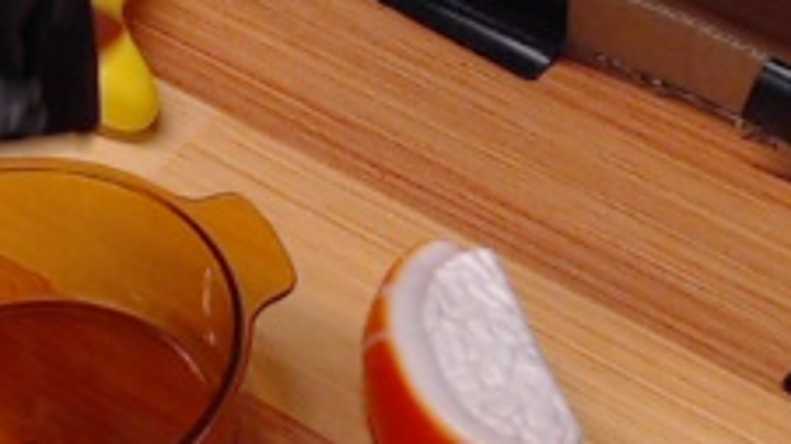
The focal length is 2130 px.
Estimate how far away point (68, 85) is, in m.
0.343
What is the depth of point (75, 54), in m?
0.338
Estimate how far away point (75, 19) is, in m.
0.332
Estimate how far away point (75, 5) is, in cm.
33.0
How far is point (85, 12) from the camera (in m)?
0.334
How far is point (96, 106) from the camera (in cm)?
35.3
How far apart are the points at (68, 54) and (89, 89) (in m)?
0.010
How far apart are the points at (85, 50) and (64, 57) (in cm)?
0.4
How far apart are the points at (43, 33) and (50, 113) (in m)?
0.029
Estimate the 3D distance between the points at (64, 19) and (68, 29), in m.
0.002
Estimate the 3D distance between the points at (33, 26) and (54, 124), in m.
0.033
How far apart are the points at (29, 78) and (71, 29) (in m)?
0.016
